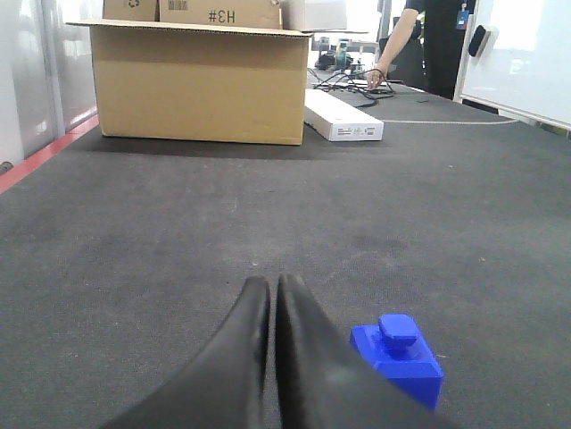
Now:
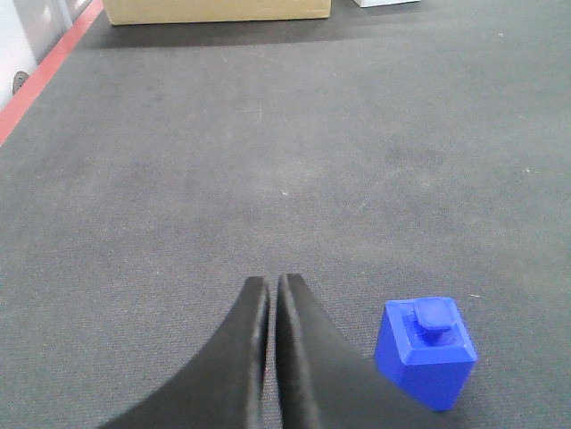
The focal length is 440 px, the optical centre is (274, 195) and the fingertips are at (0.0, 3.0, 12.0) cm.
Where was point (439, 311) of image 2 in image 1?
[403, 324]
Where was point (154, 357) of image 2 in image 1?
[101, 400]
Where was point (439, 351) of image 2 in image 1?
[406, 365]
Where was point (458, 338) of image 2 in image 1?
[423, 354]
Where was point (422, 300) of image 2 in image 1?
[386, 316]
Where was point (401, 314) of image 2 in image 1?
[367, 334]
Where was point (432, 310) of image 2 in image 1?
[396, 323]
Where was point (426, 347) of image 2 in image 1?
[393, 360]
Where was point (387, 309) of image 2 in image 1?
[354, 333]
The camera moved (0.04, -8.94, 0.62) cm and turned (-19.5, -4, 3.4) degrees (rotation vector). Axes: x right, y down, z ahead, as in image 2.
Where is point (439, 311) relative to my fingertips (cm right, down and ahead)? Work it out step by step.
In image 1: (403, 324)
Lens distortion: small
Without the rotation = (403, 324) rotated by (19.5, 4, -3.4) degrees = (435, 163)
Disparity in y = 163 − 311 = -148 px
Pixels from centre = 163 − 195 = -32 px
Depth = (focal length × move down − pixels from centre × move ahead) / disparity = (440 × (-8.94) − (-32) × 0.62) / (-148) = (-3933.6 − (-19.84)) / (-148) = -3913.76 / (-148) = 26.4 cm
Right of the camera = (x − centre x) × depth / focal length = (439 − 274) × 26.4 / 440 = 9.9 cm
Down from the camera = (y − centre y) × depth / focal length = (311 − 195) × 26.4 / 440 = 7.0 cm
Offset = (right, down, depth) − fingertips = (9.9, 7.0, 26.4) − (0.0, 3.0, 12.0) = (9.9, 4.0, 14.4) cm
If I closed now, would that point be between the fingertips? no
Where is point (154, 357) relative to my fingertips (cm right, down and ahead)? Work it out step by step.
In image 1: (101, 400)
Lens distortion: small
Without the rotation = (101, 400) rotated by (19.5, 4, -3.4) degrees = (156, 242)
Disparity in y = 242 − 357 = -115 px
Pixels from centre = 242 − 195 = 47 px
Depth = (focal length × move down − pixels from centre × move ahead) / disparity = (440 × (-8.94) − 47 × 0.62) / (-115) = (-3933.6 − 29.14) / (-115) = -3962.74 / (-115) = 34.5 cm
Right of the camera ≈ -9.2 cm
Down from the camera ≈ 12.6 cm
Offset = (right, down, depth) − fingertips = (-9.2, 12.6, 34.5) − (0.0, 3.0, 12.0) = (-9.2, 9.6, 22.5) cm
If I closed now, would that point be between the fingertips? no
